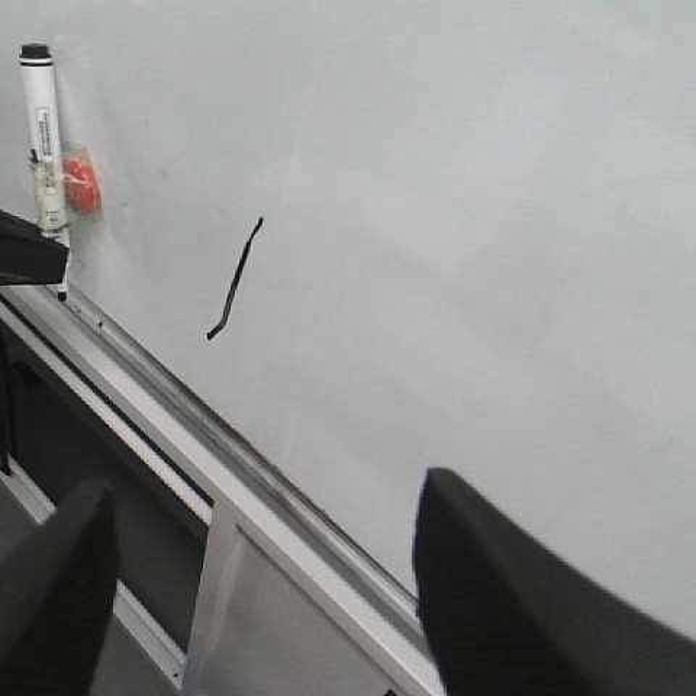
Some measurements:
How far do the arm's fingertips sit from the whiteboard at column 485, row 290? about 14.1 centimeters
